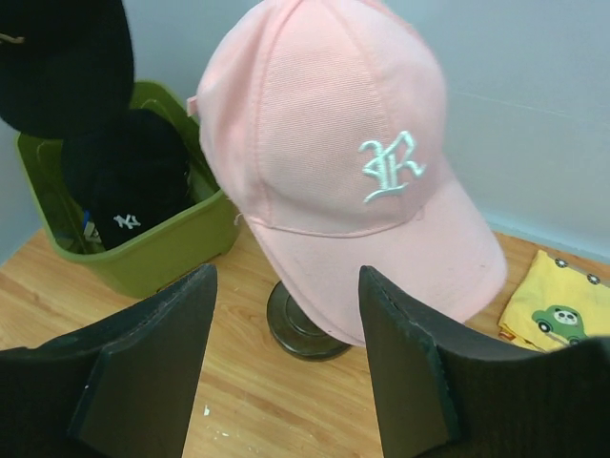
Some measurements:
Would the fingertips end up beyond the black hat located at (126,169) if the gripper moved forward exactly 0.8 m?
yes

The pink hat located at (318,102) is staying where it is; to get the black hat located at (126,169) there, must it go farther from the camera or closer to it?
closer

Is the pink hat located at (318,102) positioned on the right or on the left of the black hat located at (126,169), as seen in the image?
right

